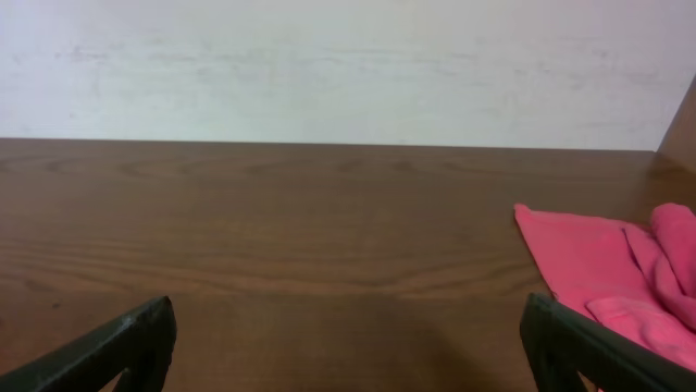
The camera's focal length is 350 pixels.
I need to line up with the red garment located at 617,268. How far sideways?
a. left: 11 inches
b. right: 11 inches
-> b.
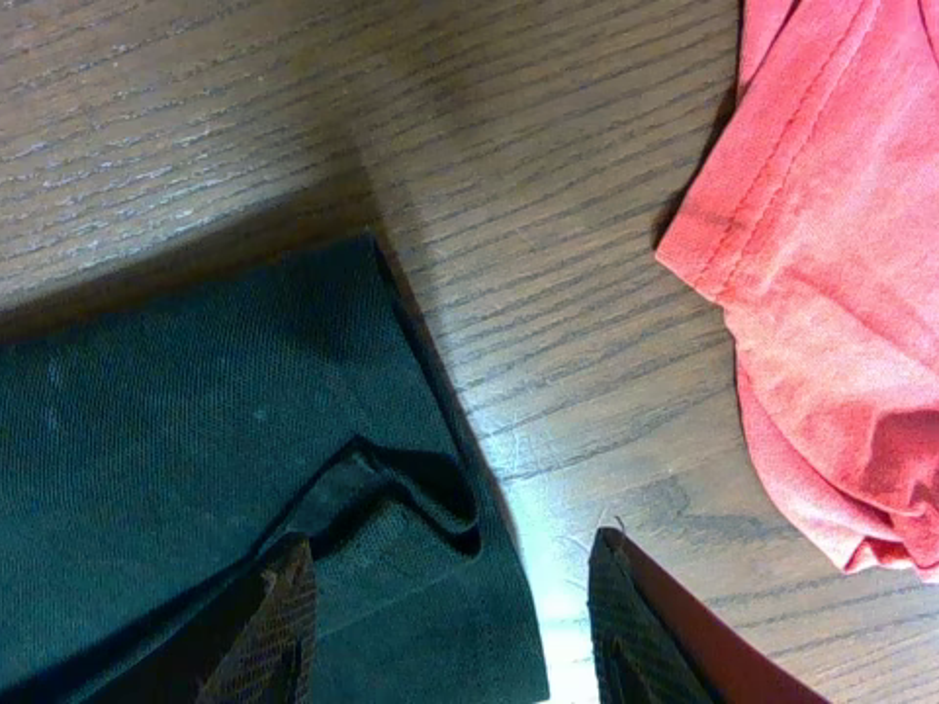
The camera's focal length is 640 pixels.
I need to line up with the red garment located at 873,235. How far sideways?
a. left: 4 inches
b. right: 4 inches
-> b.
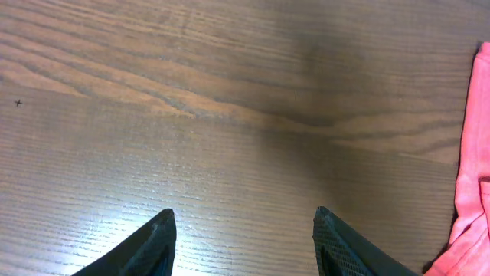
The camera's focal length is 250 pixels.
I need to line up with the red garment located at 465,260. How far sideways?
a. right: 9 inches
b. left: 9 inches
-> a.
